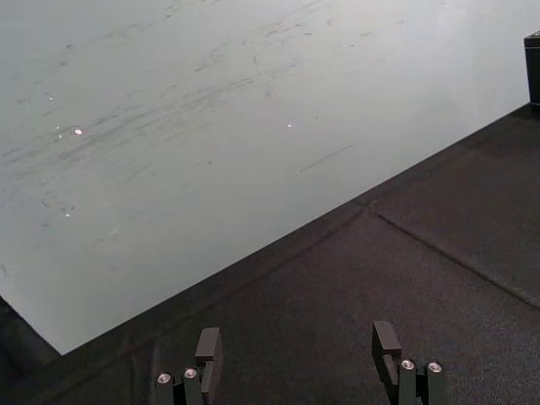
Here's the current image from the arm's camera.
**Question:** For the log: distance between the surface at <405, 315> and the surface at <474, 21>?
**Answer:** Roughly 62.2 cm

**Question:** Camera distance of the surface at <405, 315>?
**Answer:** Roughly 31.2 cm

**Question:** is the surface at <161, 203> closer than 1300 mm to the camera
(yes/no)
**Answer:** Yes

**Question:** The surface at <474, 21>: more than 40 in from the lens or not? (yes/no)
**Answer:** No

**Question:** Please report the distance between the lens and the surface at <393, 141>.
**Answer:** Roughly 72.0 cm

